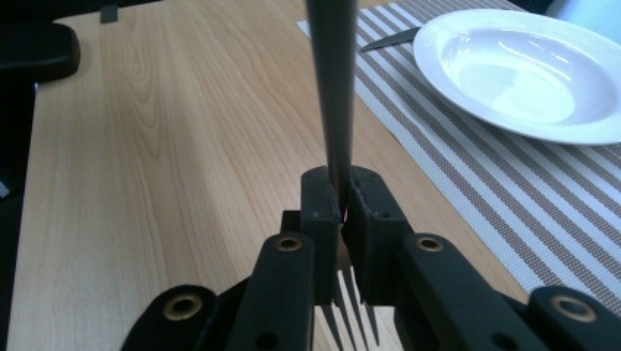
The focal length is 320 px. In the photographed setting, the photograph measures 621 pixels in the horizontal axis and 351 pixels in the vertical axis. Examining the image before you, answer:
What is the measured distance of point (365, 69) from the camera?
348 millimetres

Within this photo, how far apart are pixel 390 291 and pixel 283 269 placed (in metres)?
0.034

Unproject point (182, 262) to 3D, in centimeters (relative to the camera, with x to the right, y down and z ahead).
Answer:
(-8.5, 5.8, 21.1)

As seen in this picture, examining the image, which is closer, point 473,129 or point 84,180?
point 84,180

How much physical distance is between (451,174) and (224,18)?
1.142 feet

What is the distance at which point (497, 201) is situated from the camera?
0.793 ft

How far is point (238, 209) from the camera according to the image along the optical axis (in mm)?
236

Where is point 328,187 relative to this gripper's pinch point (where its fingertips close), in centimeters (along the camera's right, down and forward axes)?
(-0.4, -0.3, -2.2)

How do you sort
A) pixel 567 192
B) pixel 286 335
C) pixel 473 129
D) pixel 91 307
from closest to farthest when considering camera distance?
pixel 286 335
pixel 91 307
pixel 567 192
pixel 473 129

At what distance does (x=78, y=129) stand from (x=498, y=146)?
377mm

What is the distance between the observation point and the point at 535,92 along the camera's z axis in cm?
31.2

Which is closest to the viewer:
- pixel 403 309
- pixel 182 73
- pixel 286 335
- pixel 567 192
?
pixel 286 335

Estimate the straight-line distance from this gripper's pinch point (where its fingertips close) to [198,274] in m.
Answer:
0.136

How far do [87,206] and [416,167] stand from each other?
258 mm

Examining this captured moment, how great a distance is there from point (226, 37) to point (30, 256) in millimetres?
298

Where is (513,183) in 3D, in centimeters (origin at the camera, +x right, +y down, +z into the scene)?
(16.2, 0.7, 25.2)

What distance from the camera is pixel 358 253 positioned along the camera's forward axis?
84mm

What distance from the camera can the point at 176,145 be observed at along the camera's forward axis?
276 mm

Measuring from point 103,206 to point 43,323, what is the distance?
0.082 metres

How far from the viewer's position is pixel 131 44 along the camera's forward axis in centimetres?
38.0

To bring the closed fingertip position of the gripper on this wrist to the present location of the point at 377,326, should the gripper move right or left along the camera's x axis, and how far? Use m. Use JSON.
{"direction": "right", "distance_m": 0.030}

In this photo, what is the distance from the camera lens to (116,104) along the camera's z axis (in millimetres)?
310

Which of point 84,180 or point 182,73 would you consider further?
point 182,73

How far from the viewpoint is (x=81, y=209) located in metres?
0.235

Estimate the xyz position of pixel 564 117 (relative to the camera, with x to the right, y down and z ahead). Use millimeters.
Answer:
(233, -53, 289)

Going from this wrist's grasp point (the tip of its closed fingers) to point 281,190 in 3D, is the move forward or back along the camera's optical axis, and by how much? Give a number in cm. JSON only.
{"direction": "forward", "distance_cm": 13.4}

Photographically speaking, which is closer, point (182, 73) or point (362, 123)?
point (362, 123)
